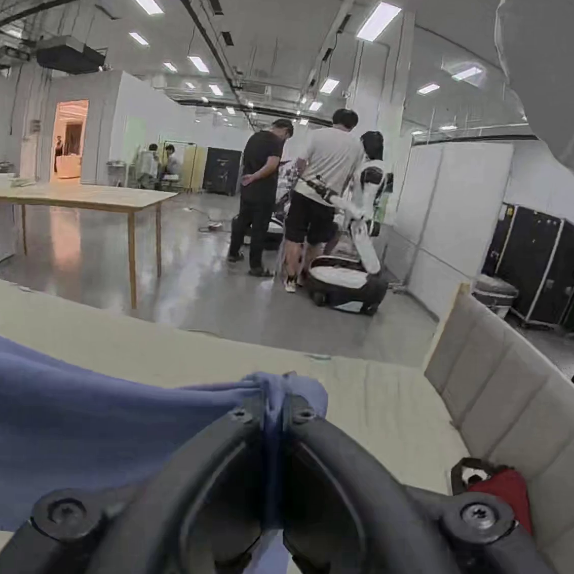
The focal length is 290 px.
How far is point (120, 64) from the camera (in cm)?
578.9
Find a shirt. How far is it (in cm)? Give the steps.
Location: (332, 156)
Edges: (305, 153), (352, 175)
Apparent span = √((352 - 305)² + (175 - 153)²) = 52 px
Actual span ≈ 41.8 cm
Depth = focal length · actual span / apparent span = 290 · 41.8 / 52 = 233.1 cm
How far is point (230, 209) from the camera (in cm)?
608.2
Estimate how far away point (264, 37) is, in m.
5.715
